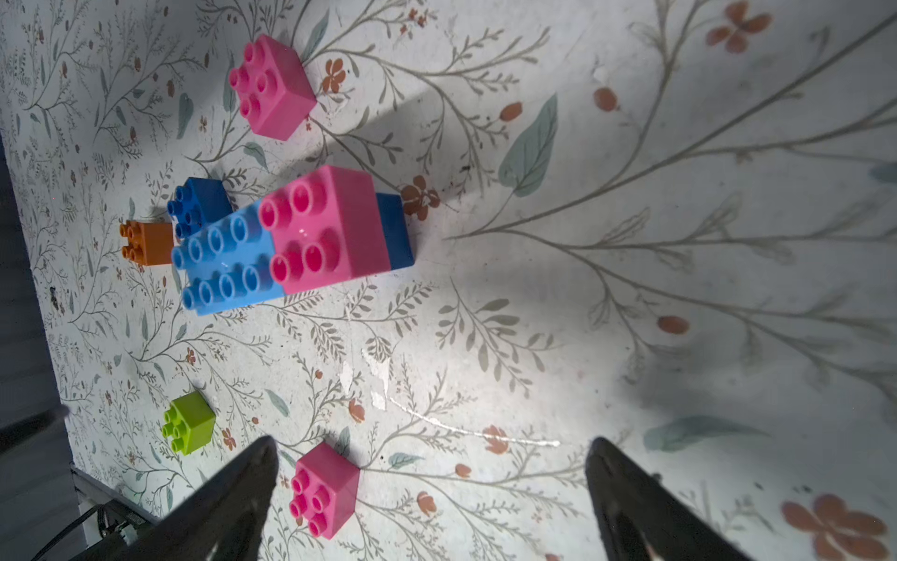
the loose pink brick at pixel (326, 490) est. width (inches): 1.7
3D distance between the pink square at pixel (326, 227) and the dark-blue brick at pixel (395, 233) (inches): 1.9
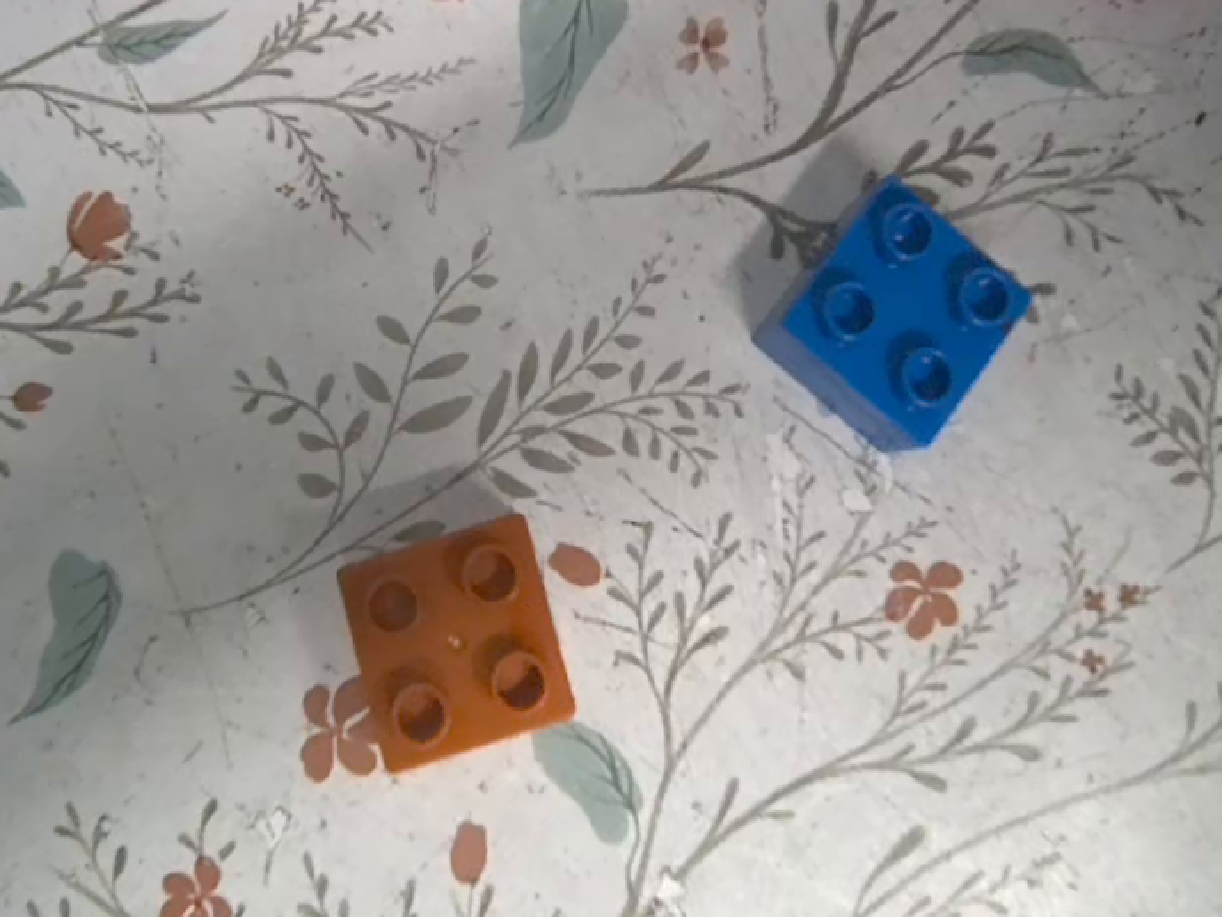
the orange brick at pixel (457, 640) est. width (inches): 1.3
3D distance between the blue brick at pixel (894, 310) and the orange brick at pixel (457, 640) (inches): 3.5
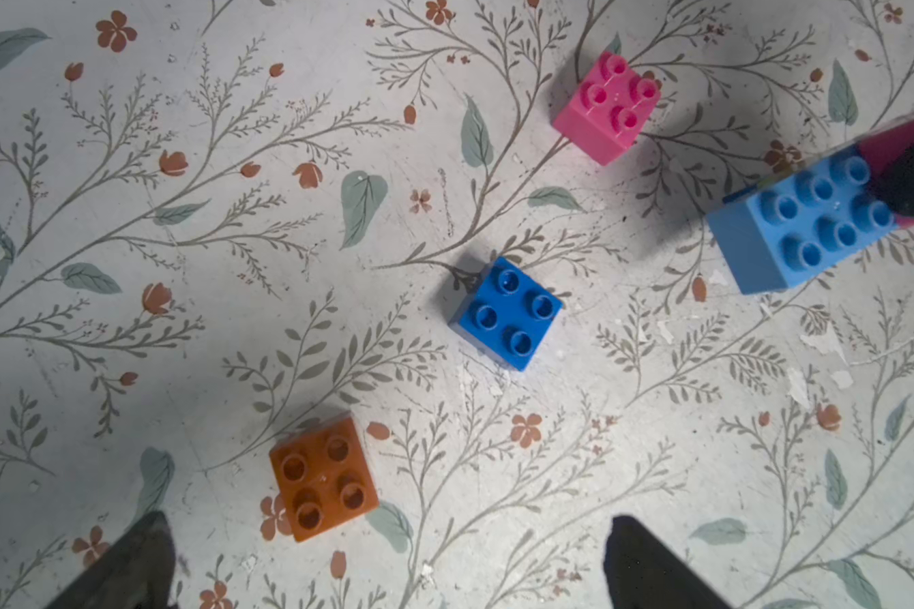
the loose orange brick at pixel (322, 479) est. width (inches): 1.3
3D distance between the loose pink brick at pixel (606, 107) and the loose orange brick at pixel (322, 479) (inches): 7.1
